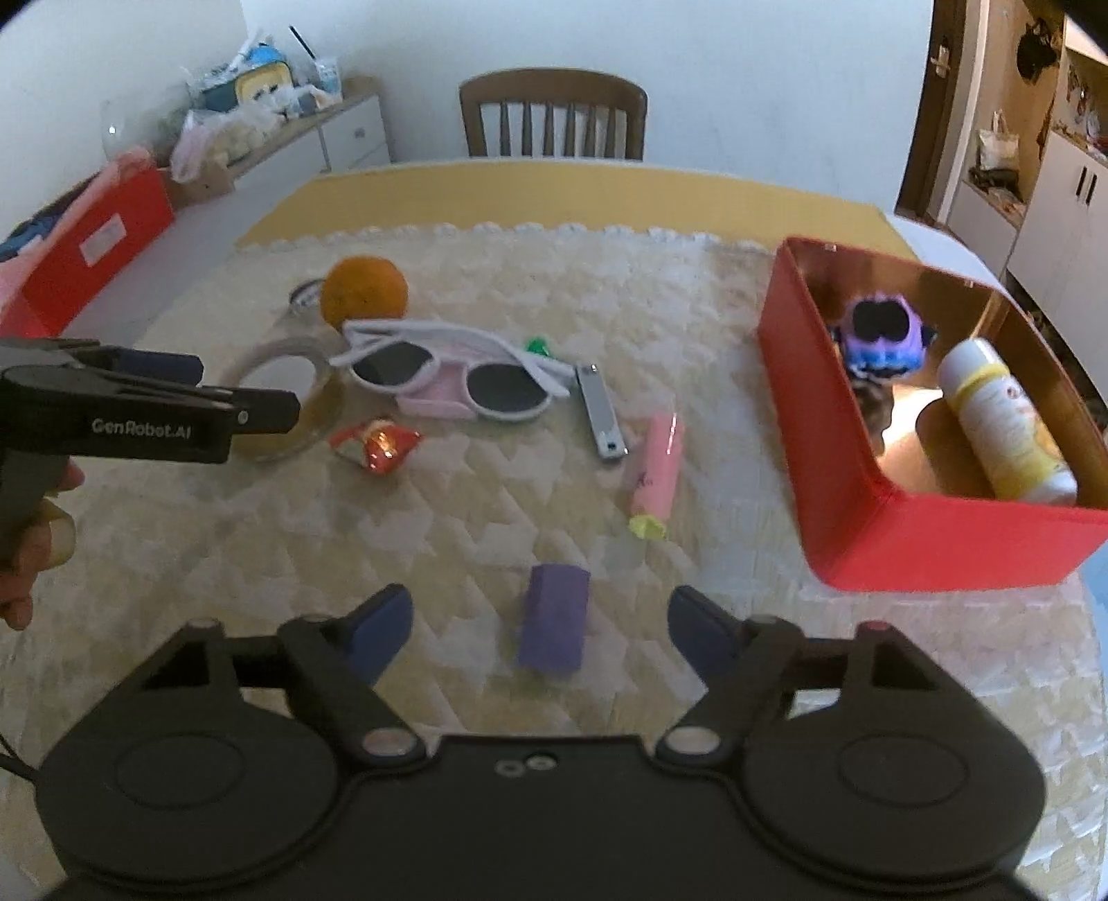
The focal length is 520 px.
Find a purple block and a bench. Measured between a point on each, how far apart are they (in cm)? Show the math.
Purple block: pixel (552, 617), depth ≈ 17.2 cm
Bench: pixel (485, 527), depth ≈ 21.2 cm
Gap in the image plane ≈ 3.8 cm
Depth gap = 21.2 - 17.2 = 4.0 cm
Straight-line distance = √(gap in the image plane² + depth gap²) = √(3.8² + 4.0²) = 5.5 cm
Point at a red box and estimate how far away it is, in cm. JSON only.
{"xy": [922, 534], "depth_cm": 14.7}
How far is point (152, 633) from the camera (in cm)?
18.1
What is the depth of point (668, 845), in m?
0.04
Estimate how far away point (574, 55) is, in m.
0.85
